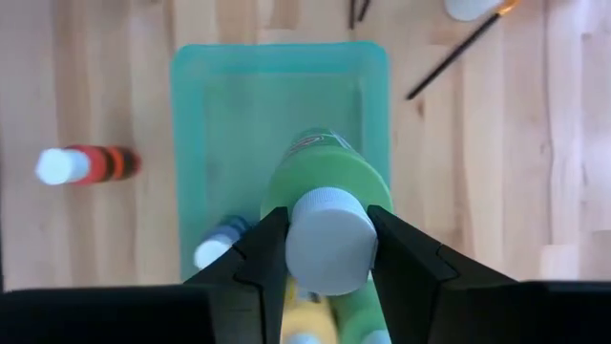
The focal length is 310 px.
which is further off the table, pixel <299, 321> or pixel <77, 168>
pixel <299, 321>
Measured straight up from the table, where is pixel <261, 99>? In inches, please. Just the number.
0.0
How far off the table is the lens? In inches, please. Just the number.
13.0
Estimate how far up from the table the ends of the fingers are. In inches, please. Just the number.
8.8
